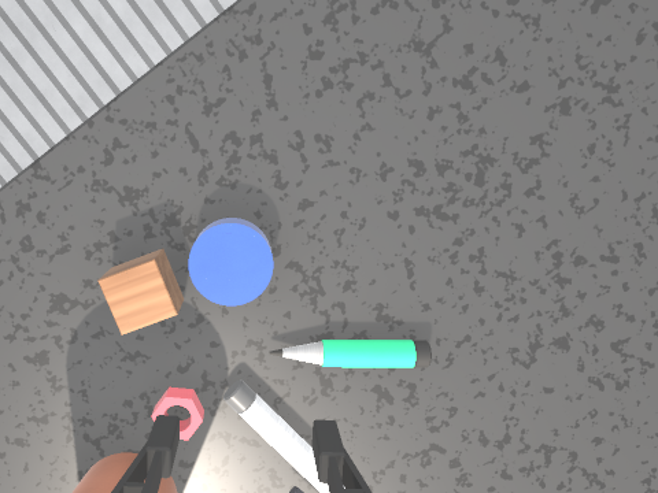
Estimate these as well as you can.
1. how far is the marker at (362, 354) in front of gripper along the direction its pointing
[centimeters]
Around 17 centimeters.
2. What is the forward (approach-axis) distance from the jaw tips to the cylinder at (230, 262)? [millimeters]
Around 159 millimeters.
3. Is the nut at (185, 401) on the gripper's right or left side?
Left.
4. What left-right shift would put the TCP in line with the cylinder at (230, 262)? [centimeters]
1 centimeter left.
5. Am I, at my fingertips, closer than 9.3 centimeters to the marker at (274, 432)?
No.
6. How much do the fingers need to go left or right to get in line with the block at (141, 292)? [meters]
0.06 meters left.
